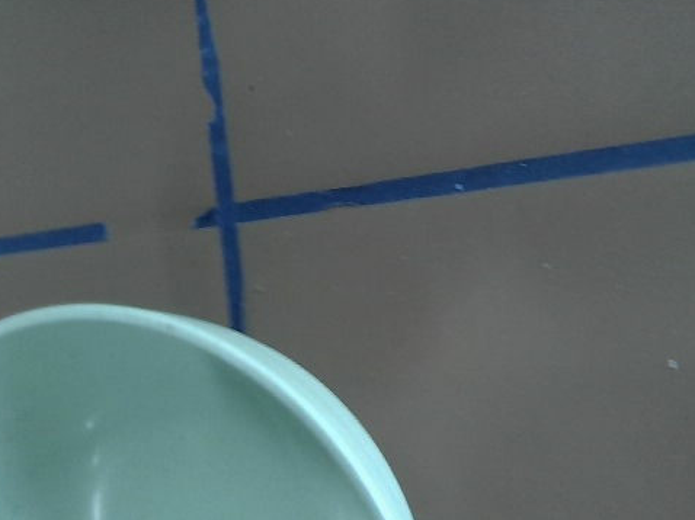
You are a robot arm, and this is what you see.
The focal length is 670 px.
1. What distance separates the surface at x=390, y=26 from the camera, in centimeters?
29.0 cm
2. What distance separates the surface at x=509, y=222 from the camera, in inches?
10.9 in
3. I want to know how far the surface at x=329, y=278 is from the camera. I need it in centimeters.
30.6 cm
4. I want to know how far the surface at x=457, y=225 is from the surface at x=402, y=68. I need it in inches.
2.9 in
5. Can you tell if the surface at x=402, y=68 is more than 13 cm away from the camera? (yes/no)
Yes
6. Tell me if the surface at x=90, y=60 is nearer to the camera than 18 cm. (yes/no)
No
